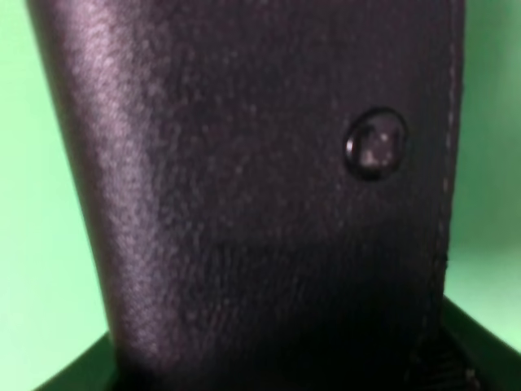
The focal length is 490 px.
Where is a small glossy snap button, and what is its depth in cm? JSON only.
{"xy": [377, 136], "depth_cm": 7.0}
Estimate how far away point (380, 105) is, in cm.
6.9
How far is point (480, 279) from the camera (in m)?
0.196
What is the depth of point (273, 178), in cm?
7.0
